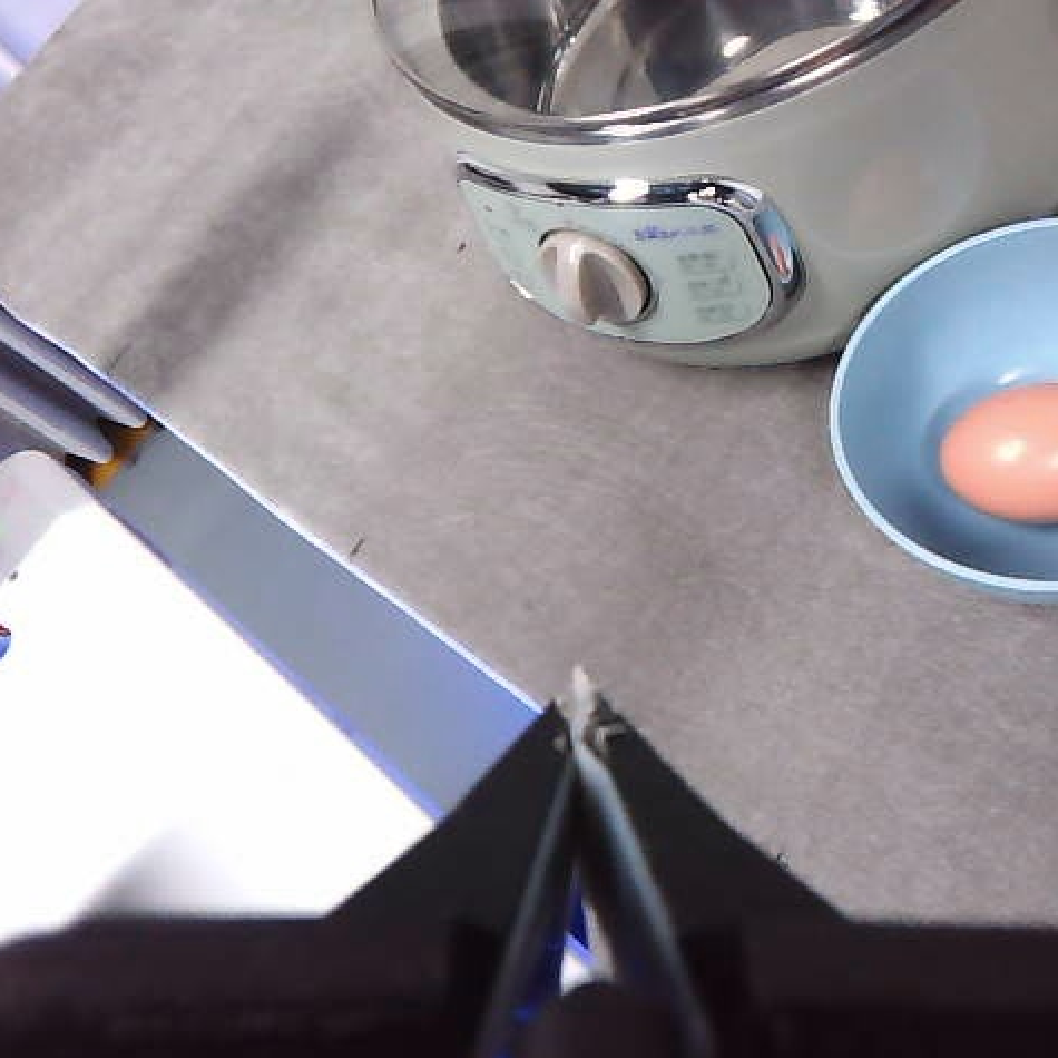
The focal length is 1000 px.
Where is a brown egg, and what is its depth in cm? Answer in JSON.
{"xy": [1047, 451], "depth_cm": 29.5}
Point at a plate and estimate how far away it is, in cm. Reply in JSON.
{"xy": [900, 455], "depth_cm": 32.7}
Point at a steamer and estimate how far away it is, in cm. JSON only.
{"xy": [965, 157], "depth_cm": 29.3}
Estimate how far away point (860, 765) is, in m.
0.313
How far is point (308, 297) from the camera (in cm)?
50.7
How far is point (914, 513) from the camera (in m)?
0.318
